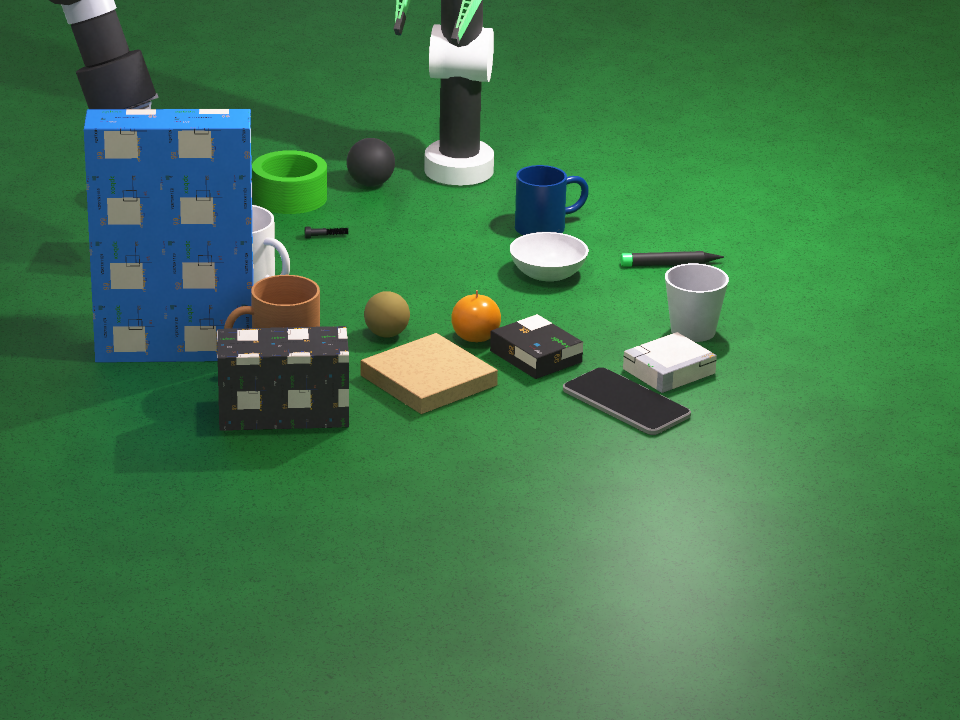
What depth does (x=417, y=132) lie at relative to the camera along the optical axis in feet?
13.065

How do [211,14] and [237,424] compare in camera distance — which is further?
[211,14]

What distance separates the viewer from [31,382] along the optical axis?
10.865 feet

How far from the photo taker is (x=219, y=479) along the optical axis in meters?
3.125

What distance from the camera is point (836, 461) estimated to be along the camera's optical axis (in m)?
3.191

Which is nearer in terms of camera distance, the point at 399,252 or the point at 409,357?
the point at 409,357

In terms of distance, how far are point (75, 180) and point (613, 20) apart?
998mm

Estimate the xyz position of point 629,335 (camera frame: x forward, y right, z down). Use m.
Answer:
(3.451, 0.186, -0.030)

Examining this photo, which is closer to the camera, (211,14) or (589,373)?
(589,373)

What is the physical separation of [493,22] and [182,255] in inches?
47.30

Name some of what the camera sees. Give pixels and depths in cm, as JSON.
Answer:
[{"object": "mug", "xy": [544, 199], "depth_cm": 365.9}]

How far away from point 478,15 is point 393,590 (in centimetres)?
106.7

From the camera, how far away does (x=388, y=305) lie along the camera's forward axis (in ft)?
11.150

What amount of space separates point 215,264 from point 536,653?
28.62 inches

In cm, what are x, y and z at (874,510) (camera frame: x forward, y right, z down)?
(309.8, 44.1, 16.8)

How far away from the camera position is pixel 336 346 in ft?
10.514

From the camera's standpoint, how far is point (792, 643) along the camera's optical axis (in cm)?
286.4

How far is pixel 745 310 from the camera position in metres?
3.518
